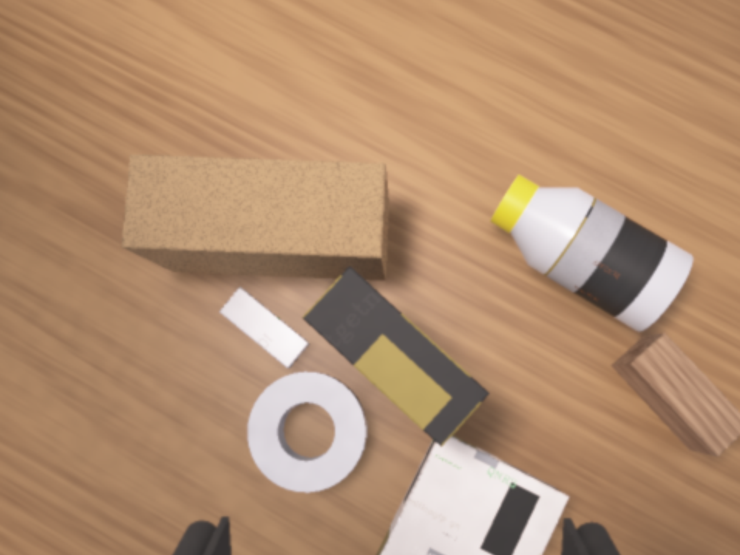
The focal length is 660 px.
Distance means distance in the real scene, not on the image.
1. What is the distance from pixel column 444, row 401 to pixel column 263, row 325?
14.7 cm
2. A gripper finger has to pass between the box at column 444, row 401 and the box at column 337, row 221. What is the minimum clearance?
1.1 cm
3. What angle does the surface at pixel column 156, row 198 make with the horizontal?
0 degrees
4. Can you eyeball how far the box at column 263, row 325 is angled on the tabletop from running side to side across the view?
39 degrees
